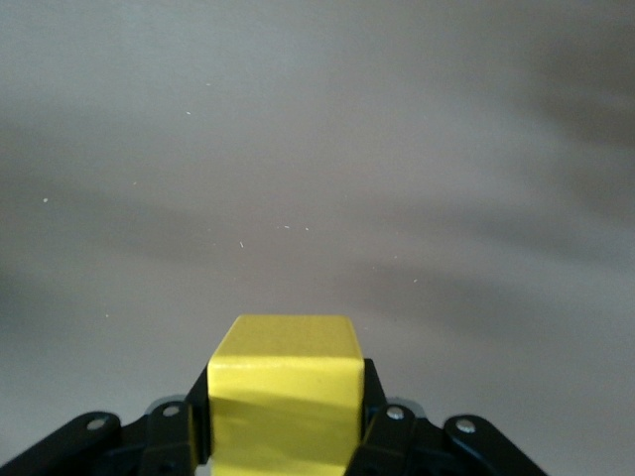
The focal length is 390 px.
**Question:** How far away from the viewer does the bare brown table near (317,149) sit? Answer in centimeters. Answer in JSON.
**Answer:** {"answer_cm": 38.5}

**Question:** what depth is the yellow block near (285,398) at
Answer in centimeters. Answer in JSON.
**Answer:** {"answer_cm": 12.9}

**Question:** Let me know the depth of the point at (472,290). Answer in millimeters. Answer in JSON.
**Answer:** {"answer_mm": 423}

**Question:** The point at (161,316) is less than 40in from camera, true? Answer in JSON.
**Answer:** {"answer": true}

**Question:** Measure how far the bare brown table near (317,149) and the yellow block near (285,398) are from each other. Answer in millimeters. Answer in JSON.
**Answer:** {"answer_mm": 294}

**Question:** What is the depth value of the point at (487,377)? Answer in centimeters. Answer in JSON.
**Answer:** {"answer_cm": 45.7}

